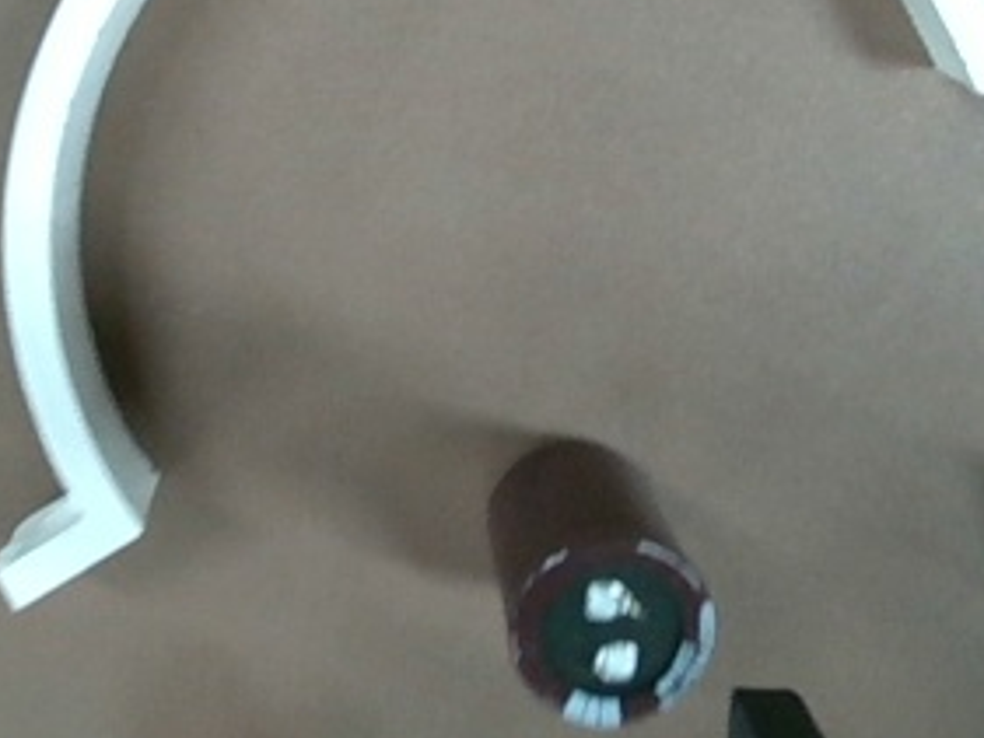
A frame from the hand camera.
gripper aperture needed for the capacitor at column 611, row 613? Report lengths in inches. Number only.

1.1

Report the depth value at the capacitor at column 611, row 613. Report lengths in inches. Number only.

7.6

